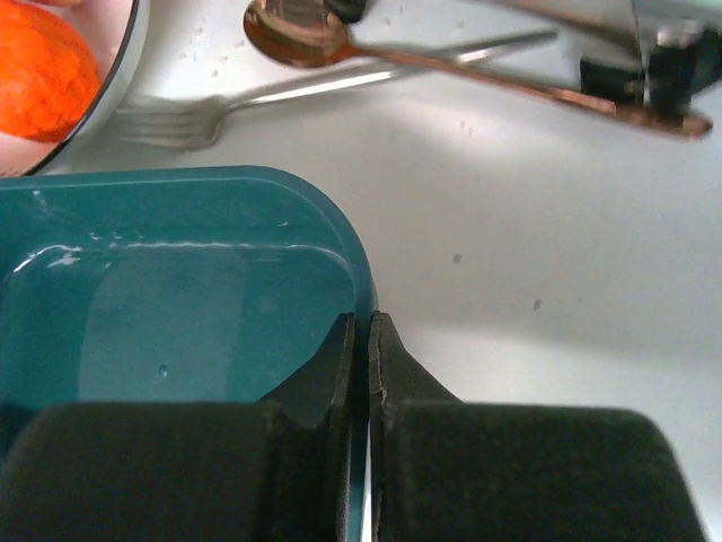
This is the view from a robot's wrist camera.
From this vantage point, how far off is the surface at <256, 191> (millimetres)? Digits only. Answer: 169
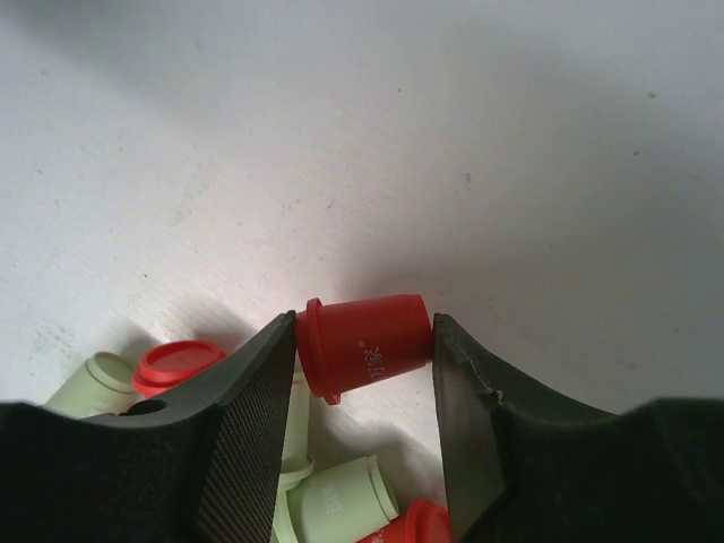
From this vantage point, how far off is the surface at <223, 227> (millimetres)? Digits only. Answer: 192
